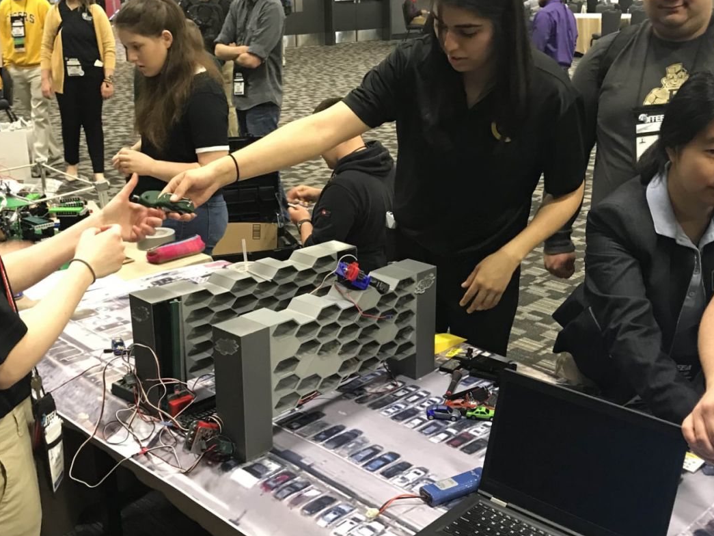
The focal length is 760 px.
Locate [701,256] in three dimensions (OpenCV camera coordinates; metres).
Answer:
(0.67, -0.02, 1.48)

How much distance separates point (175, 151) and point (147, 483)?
1399 mm

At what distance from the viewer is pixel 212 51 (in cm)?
533

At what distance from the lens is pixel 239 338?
1.26 meters

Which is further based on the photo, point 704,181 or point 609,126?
point 609,126

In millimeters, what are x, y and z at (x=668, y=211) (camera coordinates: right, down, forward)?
(605, -110, 1465)

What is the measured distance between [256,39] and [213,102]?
2159 millimetres

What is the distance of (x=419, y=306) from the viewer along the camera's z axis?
5.24 feet

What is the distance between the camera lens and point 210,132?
247cm

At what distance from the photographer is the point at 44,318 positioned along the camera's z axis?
123 cm

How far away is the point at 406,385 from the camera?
5.25 ft

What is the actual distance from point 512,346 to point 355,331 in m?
1.80

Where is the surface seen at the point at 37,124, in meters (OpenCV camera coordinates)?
(-2.42, -1.09, 5.80)

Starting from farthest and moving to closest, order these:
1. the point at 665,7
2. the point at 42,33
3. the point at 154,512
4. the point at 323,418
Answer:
1. the point at 42,33
2. the point at 154,512
3. the point at 665,7
4. the point at 323,418

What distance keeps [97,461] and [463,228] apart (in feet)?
3.14

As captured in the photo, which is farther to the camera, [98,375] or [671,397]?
[98,375]

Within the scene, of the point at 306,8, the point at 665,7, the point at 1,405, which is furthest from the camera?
the point at 306,8

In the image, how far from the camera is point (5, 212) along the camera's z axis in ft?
8.02

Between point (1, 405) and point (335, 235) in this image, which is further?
point (335, 235)

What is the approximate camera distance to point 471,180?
173cm

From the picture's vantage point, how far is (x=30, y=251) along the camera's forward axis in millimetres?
1527

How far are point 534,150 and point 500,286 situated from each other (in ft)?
1.05

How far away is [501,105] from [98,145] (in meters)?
4.17
